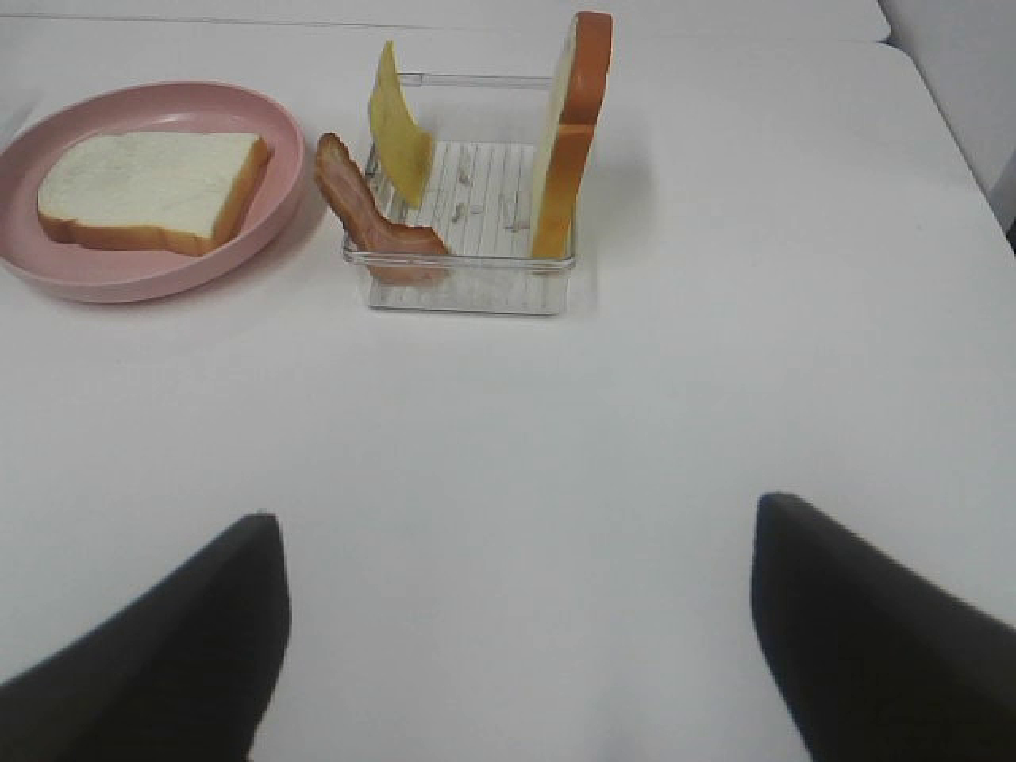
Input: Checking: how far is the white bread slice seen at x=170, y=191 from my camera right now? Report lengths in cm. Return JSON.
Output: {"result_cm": 50.7}
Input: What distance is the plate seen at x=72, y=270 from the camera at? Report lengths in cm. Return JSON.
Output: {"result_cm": 49.2}
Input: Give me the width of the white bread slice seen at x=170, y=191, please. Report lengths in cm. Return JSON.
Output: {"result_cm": 13.6}
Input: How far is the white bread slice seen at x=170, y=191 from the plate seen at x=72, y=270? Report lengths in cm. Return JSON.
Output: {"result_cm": 7.6}
